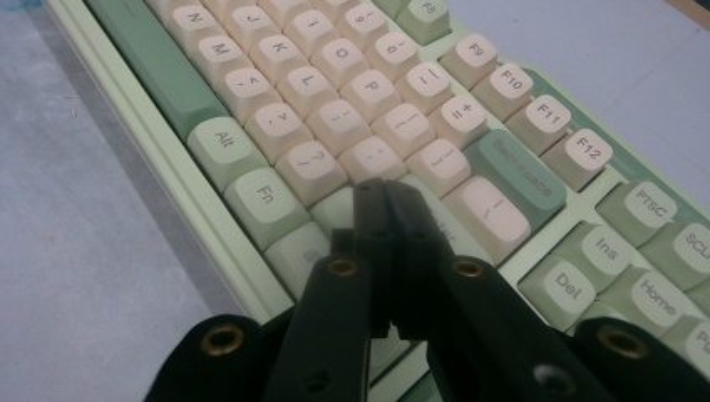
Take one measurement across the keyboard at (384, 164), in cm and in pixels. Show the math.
True size ≈ 20.5 cm
Endpoints: (127, 132), (690, 203)
Size in the image = √((690 − 127)² + (203 − 132)²) = 567 px
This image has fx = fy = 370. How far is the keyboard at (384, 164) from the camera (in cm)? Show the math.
Distance = focal length × true size ÷ size in the image = 370 × 20.5 ÷ 567 = 13.4 cm
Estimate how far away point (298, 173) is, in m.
0.11
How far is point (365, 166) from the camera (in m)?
0.12
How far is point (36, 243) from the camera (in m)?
0.12
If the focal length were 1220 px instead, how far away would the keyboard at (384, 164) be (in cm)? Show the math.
Distance = focal length × true size ÷ size in the image = 1220 × 20.5 ÷ 567 = 44.1 cm
